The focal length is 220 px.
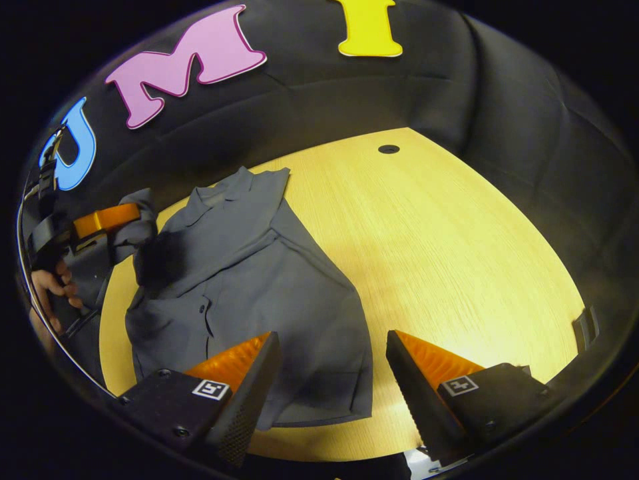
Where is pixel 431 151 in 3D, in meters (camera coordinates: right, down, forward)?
(0.269, -0.248, 0.426)

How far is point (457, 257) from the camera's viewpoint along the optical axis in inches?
9.57

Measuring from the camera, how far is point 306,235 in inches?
12.87

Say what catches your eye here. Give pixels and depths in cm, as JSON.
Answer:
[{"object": "tabletop", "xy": [444, 254], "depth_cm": 25.3}, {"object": "shirt", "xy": [246, 280], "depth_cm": 31.1}]

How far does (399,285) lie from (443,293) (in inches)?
2.32

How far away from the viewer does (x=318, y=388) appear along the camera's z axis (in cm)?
17.8

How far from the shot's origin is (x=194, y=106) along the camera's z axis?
32.3 cm

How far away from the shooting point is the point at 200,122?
37.2 cm

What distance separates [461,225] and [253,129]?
1.663 ft

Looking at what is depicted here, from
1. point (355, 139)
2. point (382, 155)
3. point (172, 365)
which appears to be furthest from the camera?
point (355, 139)

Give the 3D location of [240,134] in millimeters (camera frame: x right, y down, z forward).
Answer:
(-200, -301, 451)

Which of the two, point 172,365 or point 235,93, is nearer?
point 172,365

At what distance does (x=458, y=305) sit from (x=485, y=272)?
6.8cm

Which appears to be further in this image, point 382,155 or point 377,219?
point 382,155

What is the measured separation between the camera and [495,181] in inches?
15.72

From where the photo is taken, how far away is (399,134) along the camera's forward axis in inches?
20.22

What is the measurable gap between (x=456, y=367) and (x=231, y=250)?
360 millimetres

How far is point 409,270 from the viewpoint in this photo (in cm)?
25.6
